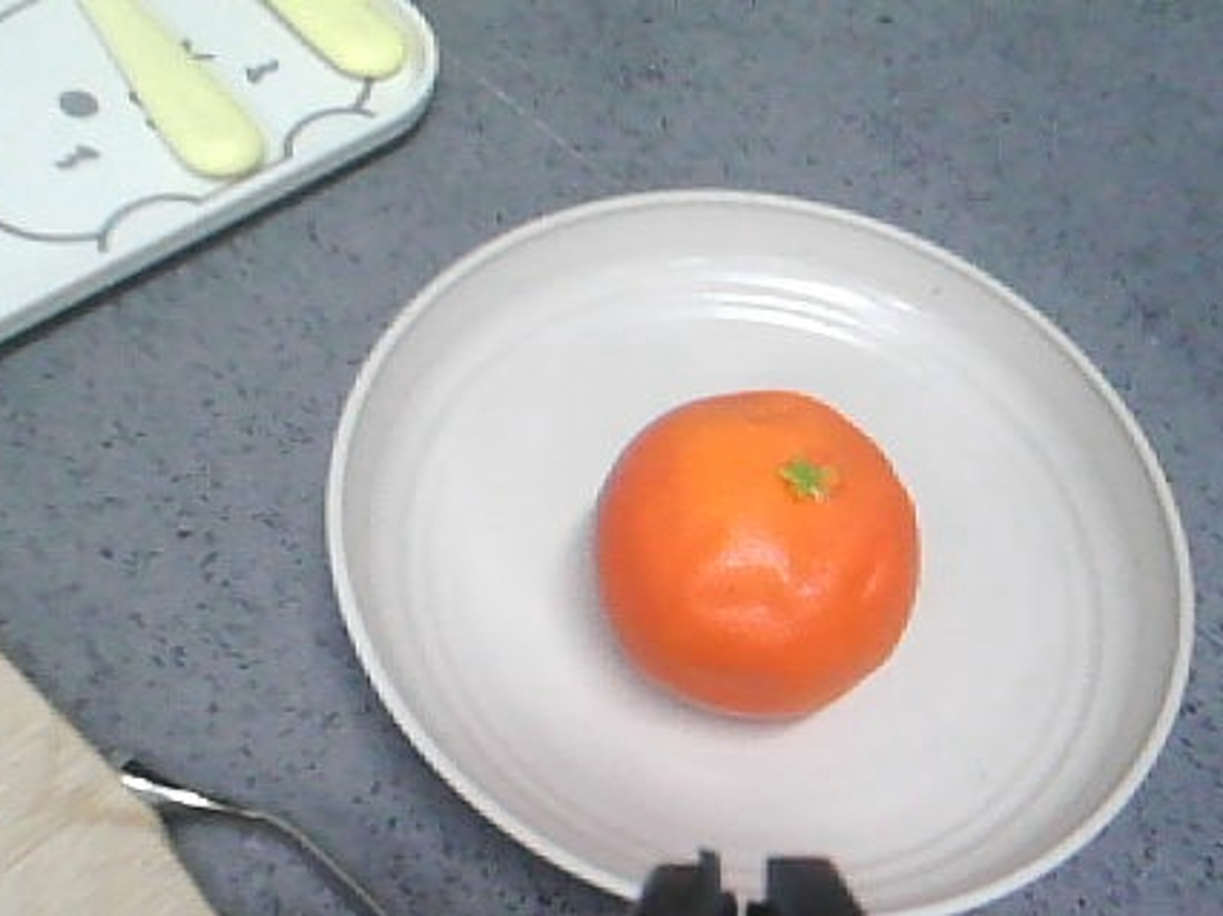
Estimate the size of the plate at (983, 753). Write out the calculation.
True span ≈ 19.7 cm
Edge pixels: (329, 500), (1190, 605)
Span in pixels = √((1190 − 329)² + (605 − 500)²) = 867 px
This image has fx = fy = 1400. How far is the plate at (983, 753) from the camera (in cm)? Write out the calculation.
Distance = focal length × true span / span in pixels = 1400 × 19.7 / 867 = 31.8 cm
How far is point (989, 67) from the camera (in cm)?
45.9
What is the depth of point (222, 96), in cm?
37.9
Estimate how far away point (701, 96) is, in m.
0.429
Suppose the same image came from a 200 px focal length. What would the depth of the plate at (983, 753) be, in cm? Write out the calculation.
Distance = focal length × true span / span in pixels = 200 × 19.7 / 867 = 4.5 cm
